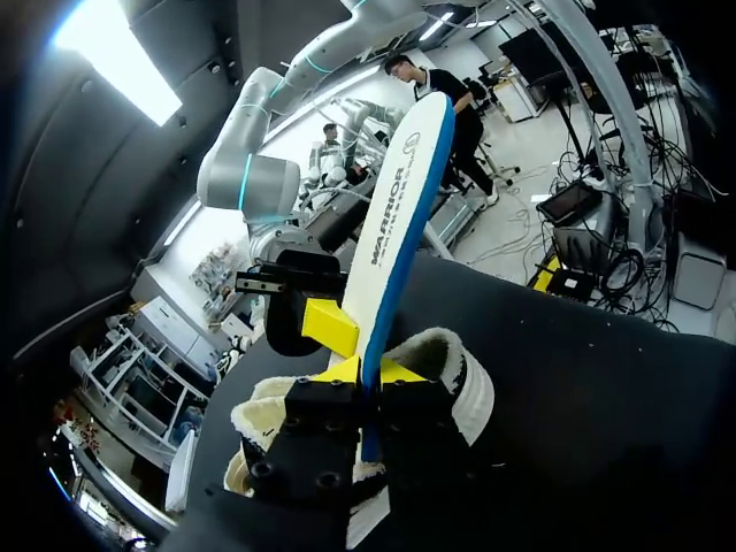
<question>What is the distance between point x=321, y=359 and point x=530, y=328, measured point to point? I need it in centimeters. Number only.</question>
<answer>26.2</answer>
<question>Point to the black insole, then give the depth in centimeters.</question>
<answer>not visible</answer>
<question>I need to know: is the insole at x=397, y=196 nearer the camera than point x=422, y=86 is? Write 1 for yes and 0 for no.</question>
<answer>1</answer>
